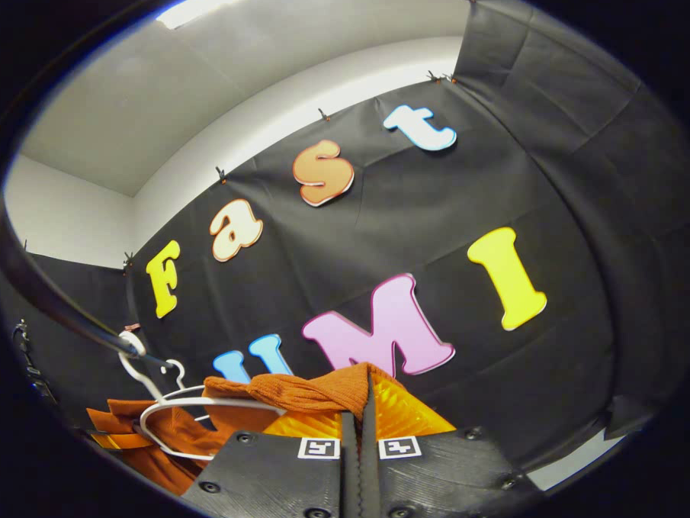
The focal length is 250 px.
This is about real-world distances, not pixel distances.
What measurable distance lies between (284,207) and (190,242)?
44.9 centimetres

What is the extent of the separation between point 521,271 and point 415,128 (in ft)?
2.142

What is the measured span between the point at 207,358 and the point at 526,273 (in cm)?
107.4

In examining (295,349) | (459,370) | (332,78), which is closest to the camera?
(459,370)

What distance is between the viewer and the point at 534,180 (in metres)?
0.594

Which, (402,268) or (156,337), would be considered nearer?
(402,268)

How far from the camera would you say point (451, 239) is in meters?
0.617

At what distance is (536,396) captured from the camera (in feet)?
1.439

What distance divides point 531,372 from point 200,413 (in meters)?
1.186

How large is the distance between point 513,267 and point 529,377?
37.0 centimetres

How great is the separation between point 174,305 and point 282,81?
2.121 m

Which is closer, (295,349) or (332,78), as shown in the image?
(295,349)

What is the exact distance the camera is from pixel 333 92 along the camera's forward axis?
51.78 inches

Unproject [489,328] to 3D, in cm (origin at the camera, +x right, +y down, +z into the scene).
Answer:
(37.3, 20.5, 53.1)

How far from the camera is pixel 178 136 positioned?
5.361 feet

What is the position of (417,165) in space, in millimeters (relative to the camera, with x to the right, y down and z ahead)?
(229, -341, 706)

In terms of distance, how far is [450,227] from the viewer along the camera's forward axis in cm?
62.7

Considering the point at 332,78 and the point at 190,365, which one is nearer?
the point at 190,365

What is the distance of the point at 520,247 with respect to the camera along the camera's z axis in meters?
0.562

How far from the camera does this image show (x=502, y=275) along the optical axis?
0.557 metres

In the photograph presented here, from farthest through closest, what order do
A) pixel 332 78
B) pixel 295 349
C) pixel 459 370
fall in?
pixel 332 78, pixel 295 349, pixel 459 370

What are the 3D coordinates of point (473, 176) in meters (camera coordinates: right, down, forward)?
(0.398, -0.294, 0.651)

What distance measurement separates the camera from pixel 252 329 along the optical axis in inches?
27.43
